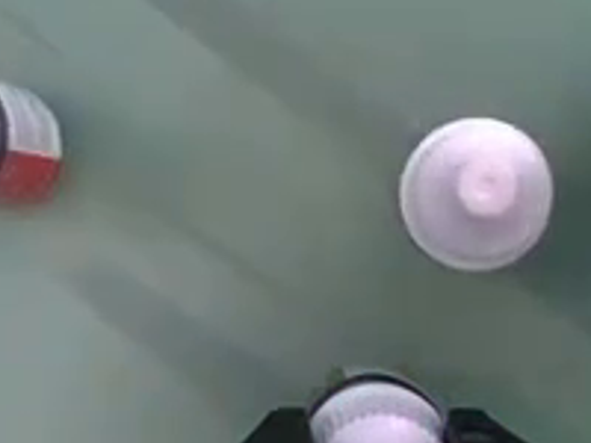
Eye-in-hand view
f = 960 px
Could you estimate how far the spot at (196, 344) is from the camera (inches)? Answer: 5.9 in
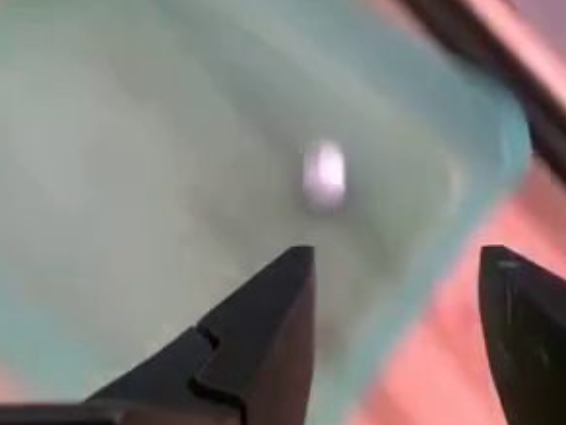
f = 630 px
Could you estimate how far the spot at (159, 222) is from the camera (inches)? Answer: 11.5 in
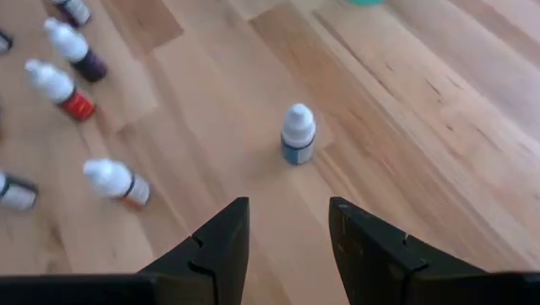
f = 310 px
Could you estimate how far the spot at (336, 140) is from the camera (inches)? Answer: 7.5 in
